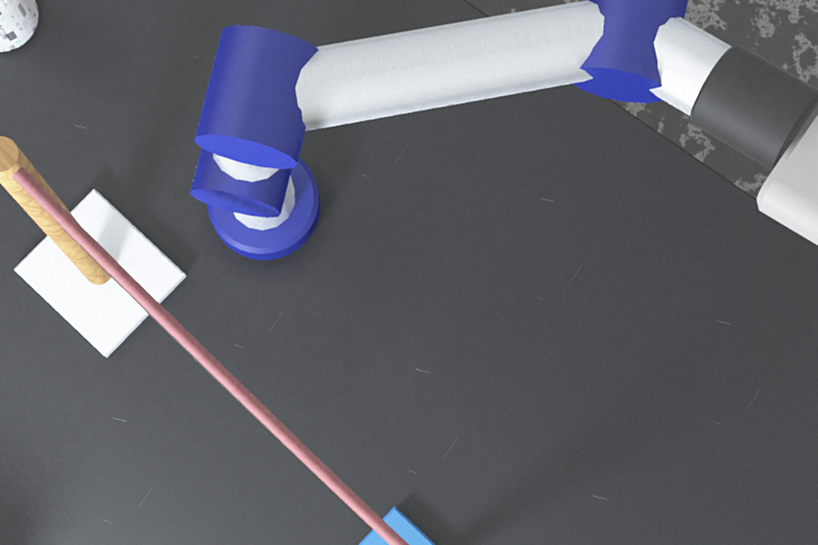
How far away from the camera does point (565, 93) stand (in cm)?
173.7

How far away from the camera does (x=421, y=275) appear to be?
1708 millimetres

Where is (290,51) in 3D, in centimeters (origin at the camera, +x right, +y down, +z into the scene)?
(-8.0, -14.9, 134.0)

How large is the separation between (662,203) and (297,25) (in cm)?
35.5

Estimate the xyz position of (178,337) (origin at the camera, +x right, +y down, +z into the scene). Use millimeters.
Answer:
(-162, 46, 1402)

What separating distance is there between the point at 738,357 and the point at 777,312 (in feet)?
0.17

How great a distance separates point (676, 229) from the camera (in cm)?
171.3

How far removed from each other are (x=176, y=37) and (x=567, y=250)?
0.39 m

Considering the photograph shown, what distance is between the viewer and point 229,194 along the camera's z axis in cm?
150.9

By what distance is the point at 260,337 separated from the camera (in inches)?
66.88

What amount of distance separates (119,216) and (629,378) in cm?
45.6

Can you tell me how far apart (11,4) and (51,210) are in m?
0.38

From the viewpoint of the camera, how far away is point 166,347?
1.70 meters

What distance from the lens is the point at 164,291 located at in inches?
66.62

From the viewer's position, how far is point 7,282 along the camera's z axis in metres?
1.71

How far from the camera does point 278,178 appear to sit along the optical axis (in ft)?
4.99

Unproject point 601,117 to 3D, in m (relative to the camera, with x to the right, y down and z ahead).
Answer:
(0.168, -0.135, 1.733)

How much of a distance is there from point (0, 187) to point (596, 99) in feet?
1.72
